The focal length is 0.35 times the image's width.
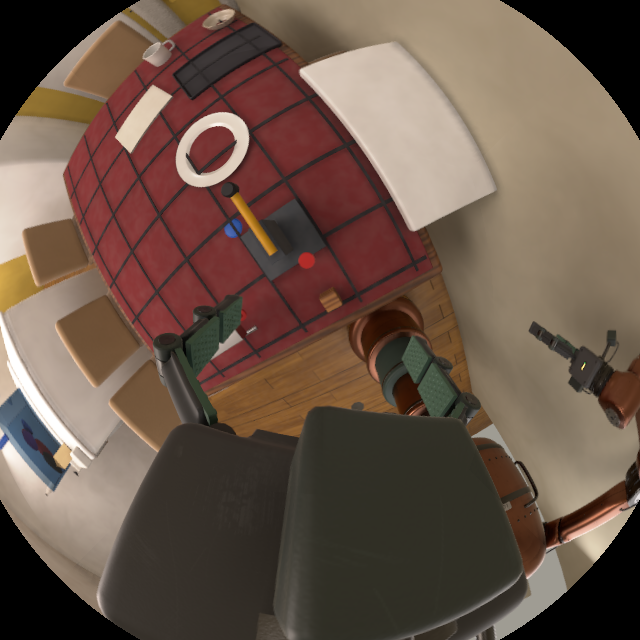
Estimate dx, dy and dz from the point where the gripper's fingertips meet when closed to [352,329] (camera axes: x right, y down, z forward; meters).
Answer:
(0.196, 0.051, 1.192)

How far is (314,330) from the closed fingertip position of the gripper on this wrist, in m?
0.543

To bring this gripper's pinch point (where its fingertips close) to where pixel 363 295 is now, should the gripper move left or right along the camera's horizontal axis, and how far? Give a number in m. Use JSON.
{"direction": "right", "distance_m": 0.126}

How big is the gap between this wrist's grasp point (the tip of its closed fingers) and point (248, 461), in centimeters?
13.7

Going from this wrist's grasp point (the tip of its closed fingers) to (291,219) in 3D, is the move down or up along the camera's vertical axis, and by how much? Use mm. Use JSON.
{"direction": "up", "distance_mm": 280}

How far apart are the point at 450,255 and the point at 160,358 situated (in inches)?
52.97

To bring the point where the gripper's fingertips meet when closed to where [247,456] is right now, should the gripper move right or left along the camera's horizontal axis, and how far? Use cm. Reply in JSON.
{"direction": "left", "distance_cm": 2.1}

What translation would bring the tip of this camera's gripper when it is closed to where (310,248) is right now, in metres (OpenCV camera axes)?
(-0.032, -0.204, 0.414)

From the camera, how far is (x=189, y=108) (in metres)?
0.394

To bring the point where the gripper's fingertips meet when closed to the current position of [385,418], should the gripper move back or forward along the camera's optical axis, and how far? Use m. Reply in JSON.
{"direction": "back", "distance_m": 0.140}

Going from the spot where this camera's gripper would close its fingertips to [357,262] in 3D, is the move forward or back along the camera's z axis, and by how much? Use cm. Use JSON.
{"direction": "forward", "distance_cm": 44.8}

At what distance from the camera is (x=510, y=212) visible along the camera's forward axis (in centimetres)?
44.5

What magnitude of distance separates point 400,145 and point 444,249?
86.1 centimetres

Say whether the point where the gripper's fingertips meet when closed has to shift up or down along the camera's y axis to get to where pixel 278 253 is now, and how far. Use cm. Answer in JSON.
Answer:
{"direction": "up", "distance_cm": 15.4}

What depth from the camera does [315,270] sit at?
2.079 feet

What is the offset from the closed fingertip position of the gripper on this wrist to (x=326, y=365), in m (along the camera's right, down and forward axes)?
(0.045, 0.347, 1.529)

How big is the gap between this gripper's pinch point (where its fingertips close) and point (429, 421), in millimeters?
141

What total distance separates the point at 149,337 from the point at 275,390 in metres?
1.252

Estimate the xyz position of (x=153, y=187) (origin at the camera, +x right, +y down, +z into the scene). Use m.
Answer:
(-0.571, -0.455, 0.509)

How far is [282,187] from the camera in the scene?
1.754 ft
